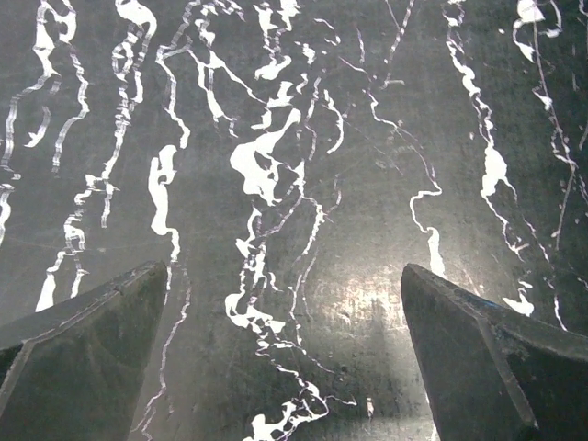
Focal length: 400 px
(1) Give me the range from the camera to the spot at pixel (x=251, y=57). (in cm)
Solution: 24.0 cm
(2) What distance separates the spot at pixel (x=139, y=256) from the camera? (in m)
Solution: 0.206 m
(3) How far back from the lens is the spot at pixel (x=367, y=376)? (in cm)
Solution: 18.1 cm
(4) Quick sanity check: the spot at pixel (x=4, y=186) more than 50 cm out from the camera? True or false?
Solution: false
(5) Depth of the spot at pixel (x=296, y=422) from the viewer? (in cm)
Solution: 17.7 cm
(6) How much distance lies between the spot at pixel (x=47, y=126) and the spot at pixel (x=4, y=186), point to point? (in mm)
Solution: 43 mm
